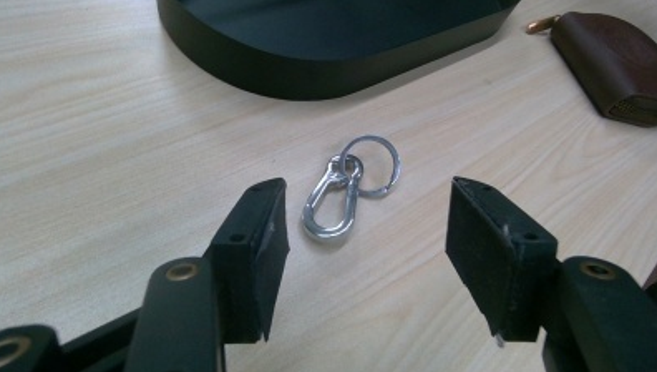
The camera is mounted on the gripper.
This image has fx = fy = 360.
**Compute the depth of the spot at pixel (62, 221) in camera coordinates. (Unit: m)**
0.14 metres.

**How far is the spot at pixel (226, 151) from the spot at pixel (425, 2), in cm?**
21 centimetres.

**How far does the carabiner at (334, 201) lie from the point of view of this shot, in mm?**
174 millimetres.

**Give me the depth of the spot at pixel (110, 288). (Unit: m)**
0.13 metres.

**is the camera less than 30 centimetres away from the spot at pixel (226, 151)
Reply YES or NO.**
YES.

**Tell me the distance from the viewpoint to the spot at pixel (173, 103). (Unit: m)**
0.18 metres.

